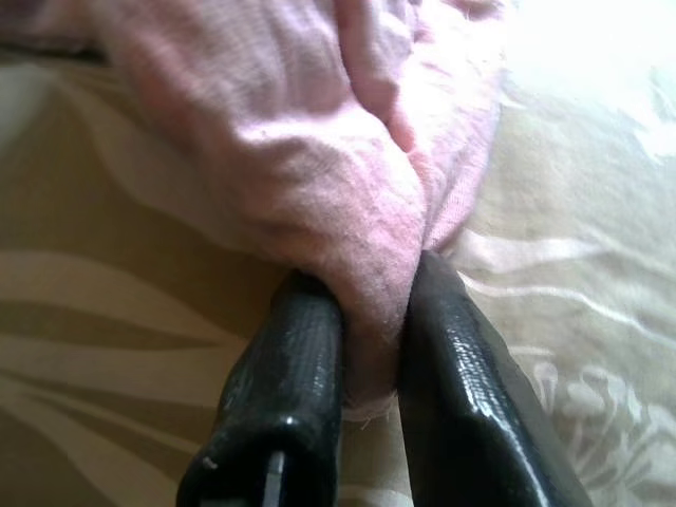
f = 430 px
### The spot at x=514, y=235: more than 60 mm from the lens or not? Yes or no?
yes

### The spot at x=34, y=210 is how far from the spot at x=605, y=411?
147 mm

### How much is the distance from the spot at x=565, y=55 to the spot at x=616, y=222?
80 mm

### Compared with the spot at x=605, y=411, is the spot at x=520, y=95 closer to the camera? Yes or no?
no

